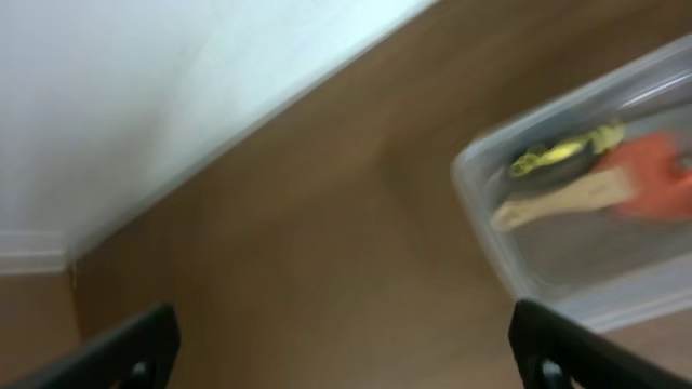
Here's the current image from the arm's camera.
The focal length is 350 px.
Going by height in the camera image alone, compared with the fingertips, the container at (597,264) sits higher.
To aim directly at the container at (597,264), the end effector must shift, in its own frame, down.
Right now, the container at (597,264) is 0.377 m from the gripper tips.
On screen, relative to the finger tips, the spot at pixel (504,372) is lower.
